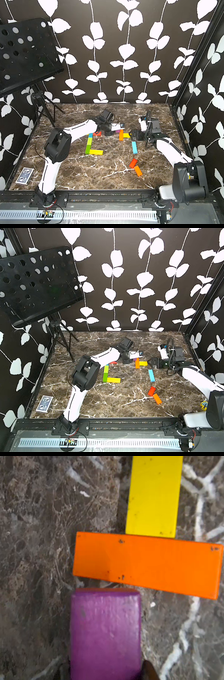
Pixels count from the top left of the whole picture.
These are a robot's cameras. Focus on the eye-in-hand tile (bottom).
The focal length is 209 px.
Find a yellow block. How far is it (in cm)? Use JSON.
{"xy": [155, 481], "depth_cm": 12.5}
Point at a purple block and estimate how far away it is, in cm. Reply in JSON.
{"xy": [105, 629], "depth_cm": 8.7}
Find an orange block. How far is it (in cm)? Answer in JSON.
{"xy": [147, 563], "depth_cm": 12.6}
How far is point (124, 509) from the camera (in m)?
0.147
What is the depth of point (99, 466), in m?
0.154
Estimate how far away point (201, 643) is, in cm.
12.7
